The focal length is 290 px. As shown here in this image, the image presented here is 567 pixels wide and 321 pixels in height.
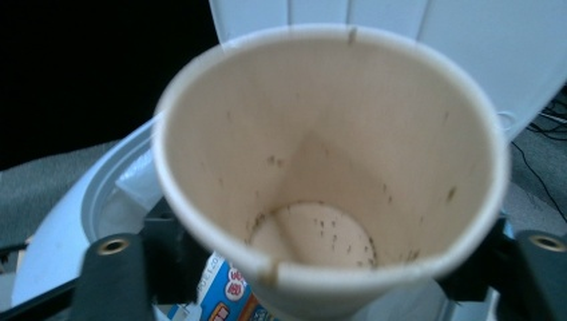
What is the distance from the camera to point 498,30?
0.102m

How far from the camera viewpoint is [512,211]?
1172 mm

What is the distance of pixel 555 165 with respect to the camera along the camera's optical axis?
1.328m

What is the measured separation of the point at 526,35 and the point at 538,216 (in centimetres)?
143.7

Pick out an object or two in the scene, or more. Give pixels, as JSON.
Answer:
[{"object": "printed wrapper", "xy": [223, 297]}]

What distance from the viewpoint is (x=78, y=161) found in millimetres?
1391

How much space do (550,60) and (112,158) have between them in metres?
0.197

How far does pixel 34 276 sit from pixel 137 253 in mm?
92

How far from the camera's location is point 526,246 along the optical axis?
6.1cm

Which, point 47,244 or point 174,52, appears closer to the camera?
point 47,244

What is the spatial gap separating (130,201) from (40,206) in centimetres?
141.0

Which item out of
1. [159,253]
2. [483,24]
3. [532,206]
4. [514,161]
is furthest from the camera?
[514,161]

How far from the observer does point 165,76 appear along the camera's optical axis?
126.0cm

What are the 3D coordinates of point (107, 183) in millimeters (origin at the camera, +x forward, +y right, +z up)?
(157, -95, -13)

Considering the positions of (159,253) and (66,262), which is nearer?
(159,253)

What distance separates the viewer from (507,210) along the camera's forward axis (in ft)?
3.860

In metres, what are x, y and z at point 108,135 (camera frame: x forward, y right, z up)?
(1.394, -0.839, 0.118)

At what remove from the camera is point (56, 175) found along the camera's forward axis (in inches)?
52.44
